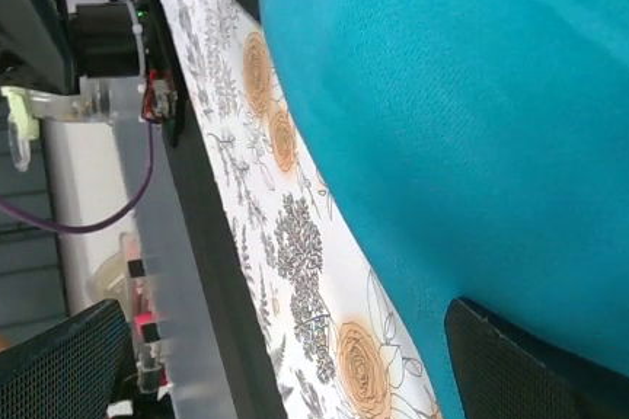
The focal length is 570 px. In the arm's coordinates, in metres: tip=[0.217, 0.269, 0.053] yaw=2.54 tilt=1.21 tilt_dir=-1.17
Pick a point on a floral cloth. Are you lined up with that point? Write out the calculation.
Floral cloth: at (363, 410)
Where the gripper would land if it went straight down: (389, 288)
Error right in the image ~ -0.035 m
Error up in the image ~ -0.070 m
Image right, in the arm's axes = (cos(yaw), sin(yaw)) = (cos(2.54), sin(2.54)) = (-0.824, 0.566)
Image up, in the arm's axes = (-sin(yaw), cos(yaw)) = (-0.566, -0.824)
Move = error right * image right + error up * image up = -0.035 * (-0.824, 0.566) + (-0.070) * (-0.566, -0.824) = (0.068, 0.038) m
Goal = tip + move = (0.217, 0.269) + (0.068, 0.038) = (0.285, 0.307) m
Distance to move = sqrt(0.068**2 + 0.038**2) = 0.078 m
Lined up (within 0.02 m)? 0.078 >= 0.02, so no
